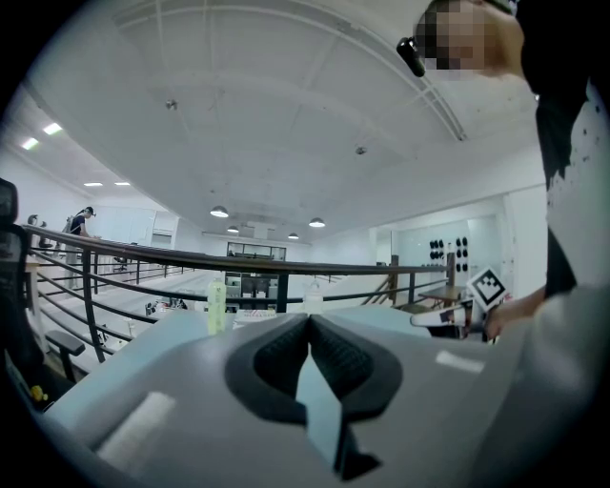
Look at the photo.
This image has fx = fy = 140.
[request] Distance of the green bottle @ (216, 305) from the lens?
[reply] about 0.41 m
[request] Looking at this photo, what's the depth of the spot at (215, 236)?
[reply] about 6.64 m
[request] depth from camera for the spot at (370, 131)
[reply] about 2.40 m
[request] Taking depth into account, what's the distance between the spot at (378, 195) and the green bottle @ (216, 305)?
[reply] about 4.51 m
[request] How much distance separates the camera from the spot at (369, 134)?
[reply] about 2.50 m
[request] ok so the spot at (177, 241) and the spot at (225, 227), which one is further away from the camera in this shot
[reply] the spot at (225, 227)
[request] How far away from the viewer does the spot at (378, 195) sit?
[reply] about 3.90 m
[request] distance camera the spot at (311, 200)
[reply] about 5.54 m
